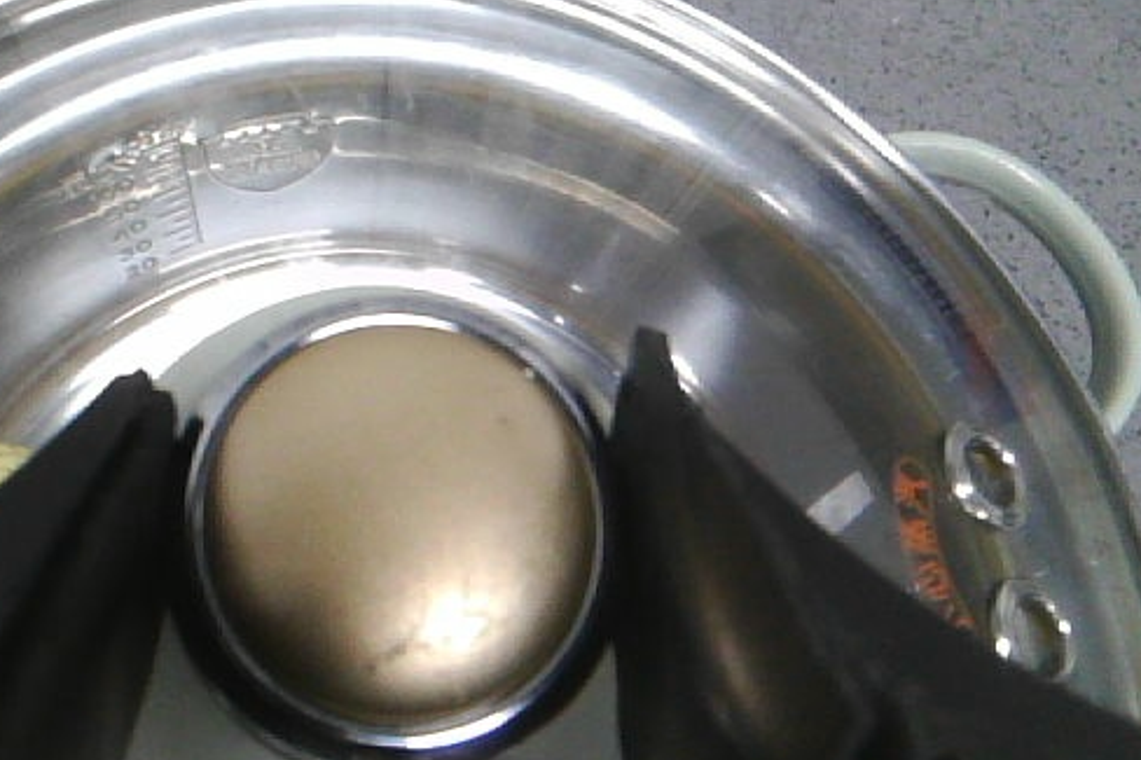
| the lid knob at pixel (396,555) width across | 3.7 cm |
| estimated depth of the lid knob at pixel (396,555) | 10.5 cm |
